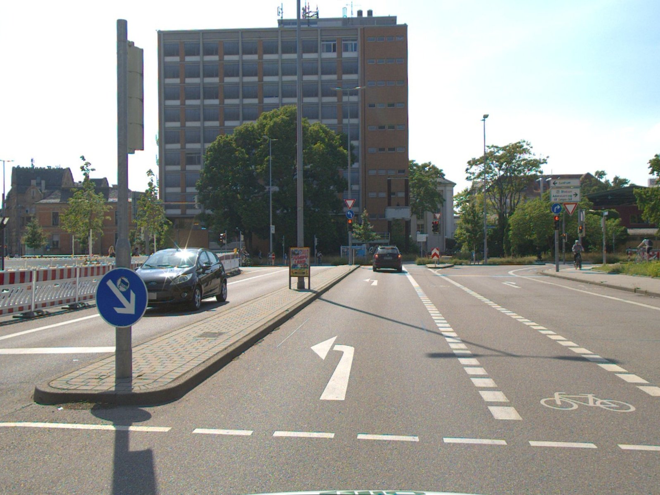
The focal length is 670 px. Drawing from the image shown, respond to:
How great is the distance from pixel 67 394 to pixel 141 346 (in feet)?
8.95

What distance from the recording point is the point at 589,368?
331 inches

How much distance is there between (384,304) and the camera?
17588mm

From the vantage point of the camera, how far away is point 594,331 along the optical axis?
1230 centimetres

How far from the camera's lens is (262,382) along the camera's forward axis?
7.38 metres

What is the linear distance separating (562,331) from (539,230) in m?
65.6

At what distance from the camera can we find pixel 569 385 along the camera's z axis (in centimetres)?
742

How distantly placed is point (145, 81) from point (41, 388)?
3.22 m

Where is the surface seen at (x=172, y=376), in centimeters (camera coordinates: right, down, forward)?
(-166, 130, 703)

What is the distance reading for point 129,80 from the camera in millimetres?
7200

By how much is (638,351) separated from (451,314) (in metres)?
5.60

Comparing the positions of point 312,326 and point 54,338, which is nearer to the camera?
point 54,338

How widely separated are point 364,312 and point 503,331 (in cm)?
391

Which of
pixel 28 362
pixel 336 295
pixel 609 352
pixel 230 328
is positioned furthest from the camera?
pixel 336 295

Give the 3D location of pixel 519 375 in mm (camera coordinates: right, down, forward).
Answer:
(2261, 1453, 7908)

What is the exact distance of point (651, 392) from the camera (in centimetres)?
711

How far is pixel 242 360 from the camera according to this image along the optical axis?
28.8ft

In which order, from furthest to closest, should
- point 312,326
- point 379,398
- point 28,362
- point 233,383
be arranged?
point 312,326
point 28,362
point 233,383
point 379,398

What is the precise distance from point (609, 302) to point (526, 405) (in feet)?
45.3

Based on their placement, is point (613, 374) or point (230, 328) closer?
point (613, 374)

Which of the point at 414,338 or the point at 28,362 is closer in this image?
the point at 28,362

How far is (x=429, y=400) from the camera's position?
6.66m

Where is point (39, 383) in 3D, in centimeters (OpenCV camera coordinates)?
(-324, 144, 748)
